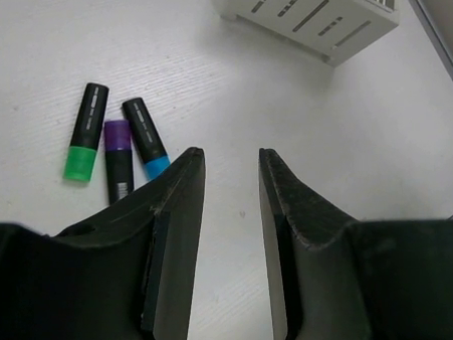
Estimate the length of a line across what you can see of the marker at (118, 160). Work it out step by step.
True size ~ 2.7 cm
Edges: (105, 162), (132, 160)
Size in the image = sqrt((132 - 105)**2 + (162 - 160)**2) = 27 px
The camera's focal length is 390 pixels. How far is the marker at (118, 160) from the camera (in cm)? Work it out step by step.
Depth = focal length * true size / size in the image = 390 * 2.7 / 27 = 39.0 cm
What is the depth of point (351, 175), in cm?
53.6
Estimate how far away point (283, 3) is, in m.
0.48
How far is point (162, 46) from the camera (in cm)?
47.7
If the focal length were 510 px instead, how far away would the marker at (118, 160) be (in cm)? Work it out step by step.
Depth = focal length * true size / size in the image = 510 * 2.7 / 27 = 51.0 cm
